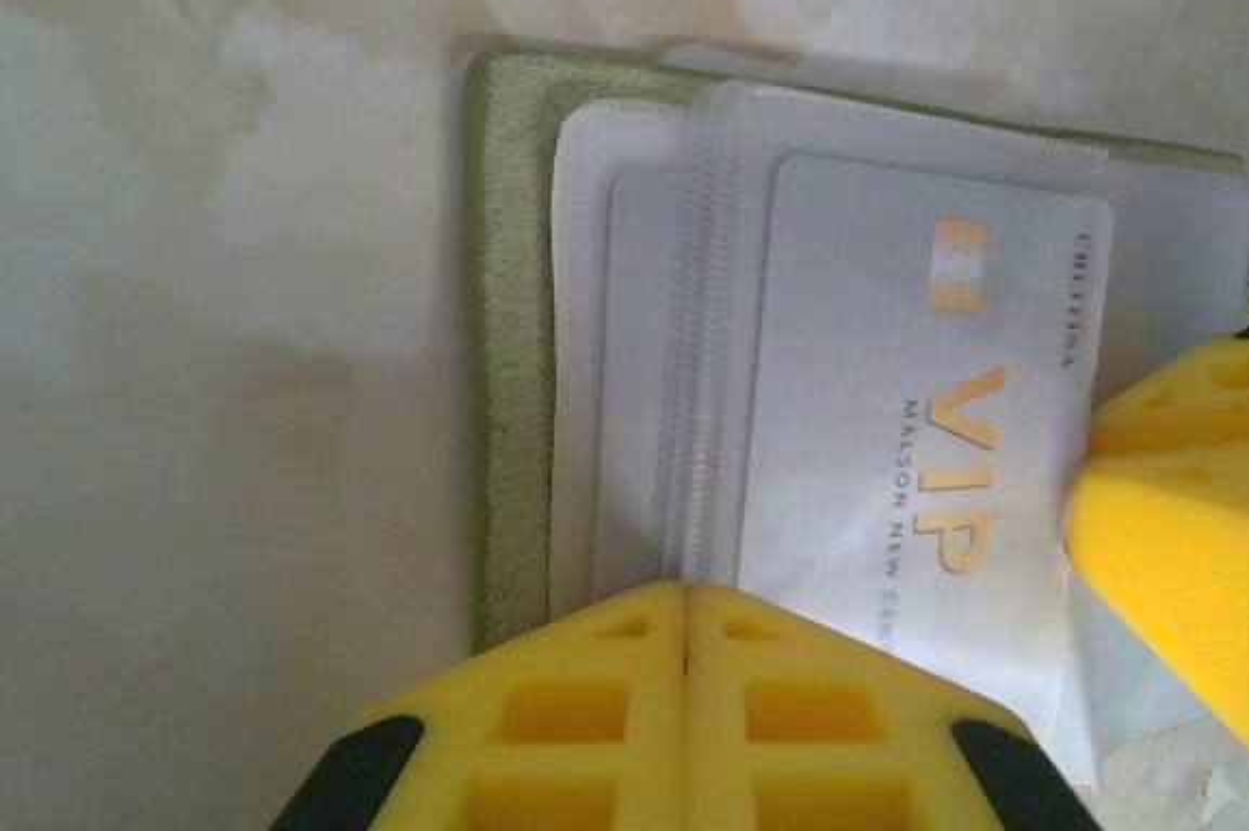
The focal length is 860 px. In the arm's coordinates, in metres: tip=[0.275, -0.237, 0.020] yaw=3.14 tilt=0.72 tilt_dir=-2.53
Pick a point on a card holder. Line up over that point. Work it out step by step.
Card holder: at (509, 334)
Spot straight below the gripper: (646, 606)
Gap right in the image: about -0.018 m
Gap up in the image: about 0.033 m
Image right, in the arm's axes = (cos(yaw), sin(yaw)) = (cos(3.14), sin(3.14)) = (-1.000, 0.002)
Image up, in the arm's axes = (-sin(yaw), cos(yaw)) = (-0.002, -1.000)
Move = gap right * image right + gap up * image up = -0.018 * (-1.000, 0.002) + 0.033 * (-0.002, -1.000) = (0.018, -0.033) m
Goal = tip + move = (0.275, -0.237) + (0.018, -0.033) = (0.293, -0.270) m
Length of the move = sqrt(0.018^2 + (-0.033)^2) = 0.038 m
Lined up already (within 0.02 m)? 0.038 >= 0.02, so no
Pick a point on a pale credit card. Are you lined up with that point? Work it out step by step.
Pale credit card: at (910, 355)
Spot straight below the gripper: (646, 606)
Gap right in the image: about 0.029 m
Gap up in the image: about 0.029 m
Image right, in the arm's axes = (cos(yaw), sin(yaw)) = (cos(3.14), sin(3.14)) = (-1.000, 0.002)
Image up, in the arm's axes = (-sin(yaw), cos(yaw)) = (-0.002, -1.000)
Move = gap right * image right + gap up * image up = 0.029 * (-1.000, 0.002) + 0.029 * (-0.002, -1.000) = (-0.029, -0.029) m
Goal = tip + move = (0.275, -0.237) + (-0.029, -0.029) = (0.246, -0.266) m
Length of the move = sqrt((-0.029)^2 + (-0.029)^2) = 0.041 m
Lined up (within 0.02 m)? 0.041 >= 0.02, so no
